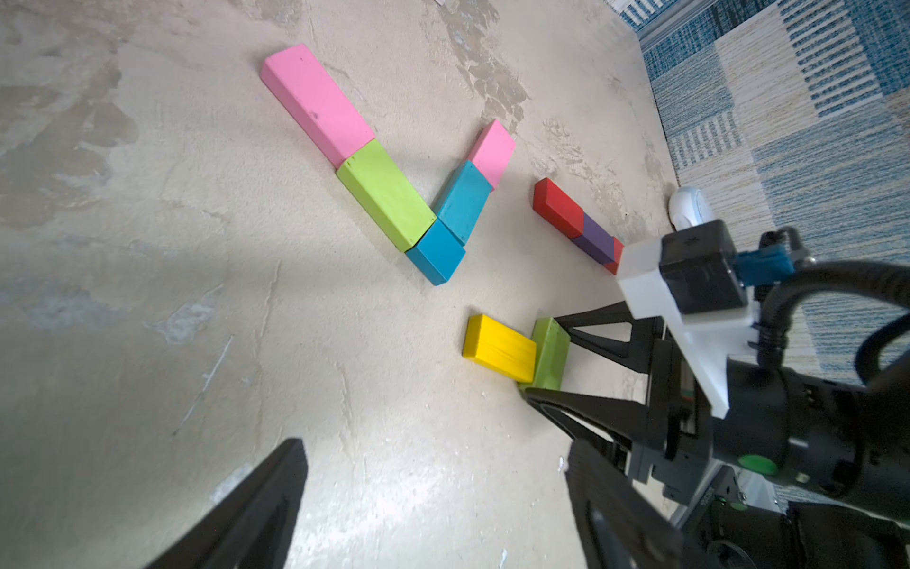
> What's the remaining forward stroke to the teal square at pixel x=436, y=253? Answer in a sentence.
The teal square at pixel x=436, y=253 lies ahead of the gripper tips, along the gripper axis, by 124 millimeters.
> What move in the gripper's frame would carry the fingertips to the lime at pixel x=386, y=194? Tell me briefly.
Move 32 millimeters left, 44 millimeters up and 126 millimeters forward.
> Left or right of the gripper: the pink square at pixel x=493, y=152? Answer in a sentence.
To grasp the pink square at pixel x=493, y=152, the jaws have to slide right.
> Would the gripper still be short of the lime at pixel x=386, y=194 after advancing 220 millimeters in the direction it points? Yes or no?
no
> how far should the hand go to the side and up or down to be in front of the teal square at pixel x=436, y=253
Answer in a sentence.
Depth aside, aligning with the teal square at pixel x=436, y=253 needs a move of 3 millimeters left and 9 millimeters up.
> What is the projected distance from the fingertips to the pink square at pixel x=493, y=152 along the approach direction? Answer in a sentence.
Projected onto the approach axis, the distance from the fingertips to the pink square at pixel x=493, y=152 comes to 214 millimeters.
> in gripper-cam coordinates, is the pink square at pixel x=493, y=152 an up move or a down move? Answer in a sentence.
To point straight at the pink square at pixel x=493, y=152, the robot's hand shifts in its camera picture up.
